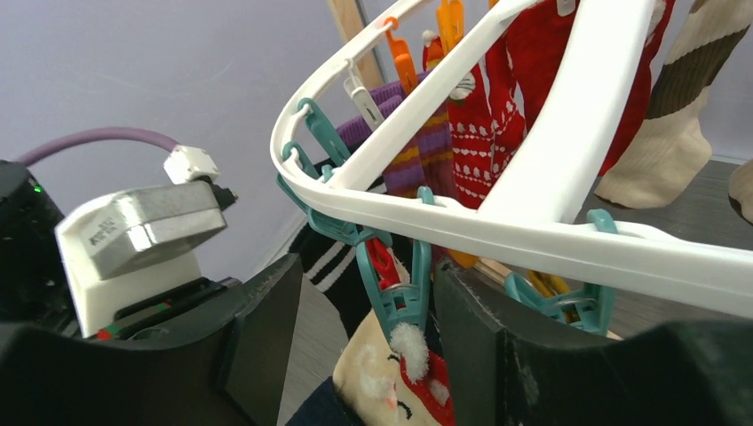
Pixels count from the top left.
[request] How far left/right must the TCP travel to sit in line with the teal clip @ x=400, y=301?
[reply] right by 0.015 m
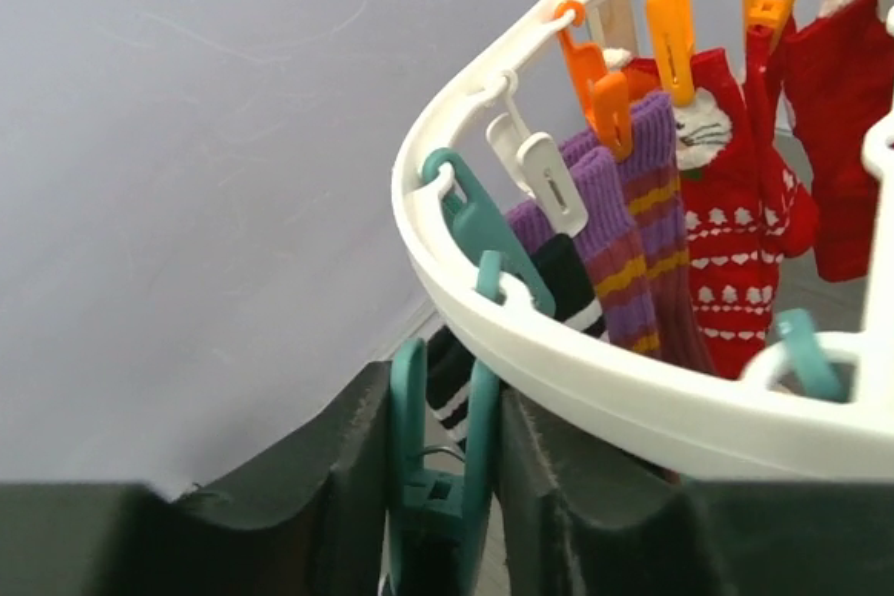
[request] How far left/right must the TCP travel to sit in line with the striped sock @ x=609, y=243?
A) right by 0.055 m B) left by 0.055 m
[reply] A)
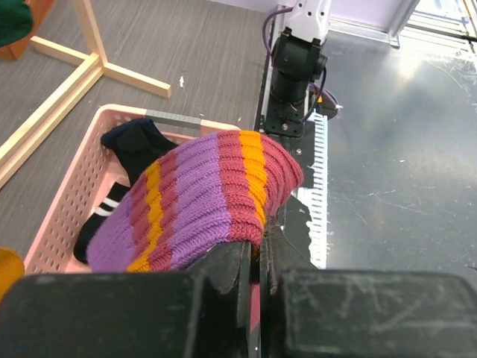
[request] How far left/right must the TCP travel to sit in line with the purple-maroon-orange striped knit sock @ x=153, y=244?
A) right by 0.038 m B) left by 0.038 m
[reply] B)
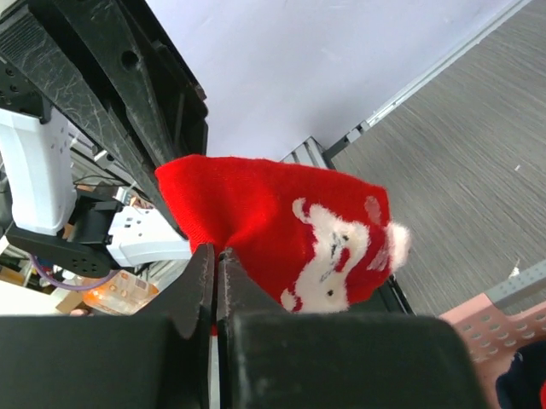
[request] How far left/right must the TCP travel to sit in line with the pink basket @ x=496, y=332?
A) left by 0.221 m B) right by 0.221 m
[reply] B)
